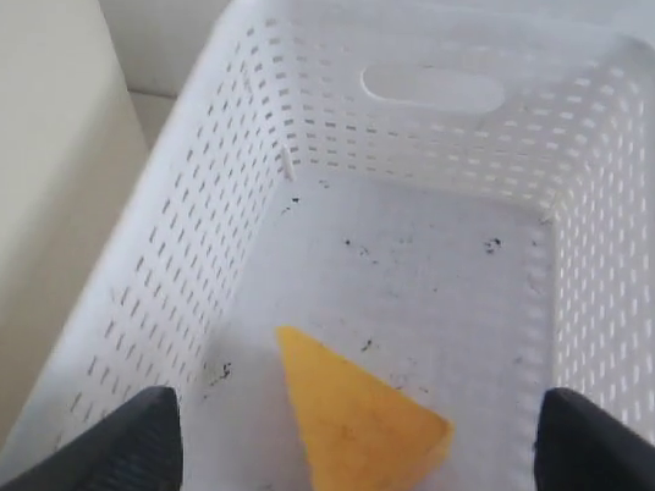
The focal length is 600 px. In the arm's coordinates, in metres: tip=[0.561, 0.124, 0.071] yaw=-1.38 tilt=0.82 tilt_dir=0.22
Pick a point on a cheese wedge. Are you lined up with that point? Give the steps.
Cheese wedge: pixel (374, 442)
Going straight down, the gripper lands at: (365, 475)
Gap right in the image ≈ 0.003 m
Gap up in the image ≈ 0.010 m
Image right, in the arm's axes = (cos(yaw), sin(yaw)) = (cos(-1.38), sin(-1.38)) = (0.190, -0.982)
Image up, in the arm's axes = (-sin(yaw), cos(yaw)) = (0.982, 0.190)
Move = gap right × image right + gap up × image up = 0.003 × (0.190, -0.982) + 0.010 × (0.982, 0.190) = (0.010, -0.001) m
Goal = tip + move = (0.561, 0.124) + (0.010, -0.001) = (0.571, 0.123) m
Length of the move = √(0.010² + (-0.001)²) = 0.010 m
Lined up (within 0.02 m)? 0.010 < 0.02, so yes
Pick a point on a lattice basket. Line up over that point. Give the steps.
Lattice basket: pixel (434, 188)
Going straight down, the gripper lands at: (365, 475)
Gap right in the image ≈ 0.032 m
Gap up in the image ≈ 0.127 m
Image right, in the arm's axes = (cos(yaw), sin(yaw)) = (cos(-1.38), sin(-1.38)) = (0.190, -0.982)
Image up, in the arm's axes = (-sin(yaw), cos(yaw)) = (0.982, 0.190)
Move = gap right × image right + gap up × image up = 0.032 × (0.190, -0.982) + 0.127 × (0.982, 0.190) = (0.131, -0.007) m
Goal = tip + move = (0.561, 0.124) + (0.131, -0.007) = (0.692, 0.117) m
Length of the move = √(0.131² + (-0.007)²) = 0.131 m
Already lined up (within 0.02 m)? 0.131 ≥ 0.02, so no
